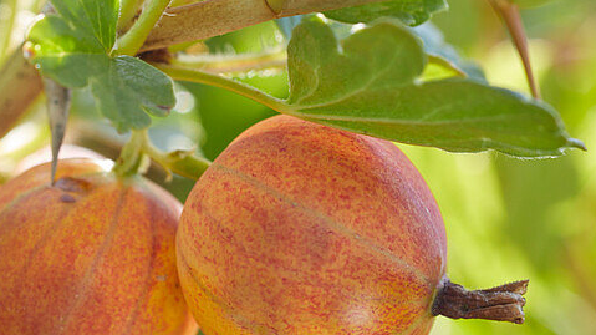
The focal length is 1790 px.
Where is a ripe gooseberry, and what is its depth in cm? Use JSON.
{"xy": [321, 258], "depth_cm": 12.8}
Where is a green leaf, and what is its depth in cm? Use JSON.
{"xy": [408, 101], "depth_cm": 12.2}
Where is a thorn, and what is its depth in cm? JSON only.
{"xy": [514, 31], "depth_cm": 12.4}
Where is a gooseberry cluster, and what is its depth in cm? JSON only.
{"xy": [153, 275], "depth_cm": 13.8}
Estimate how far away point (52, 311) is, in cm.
13.6
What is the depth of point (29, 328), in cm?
13.6
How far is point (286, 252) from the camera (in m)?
0.128
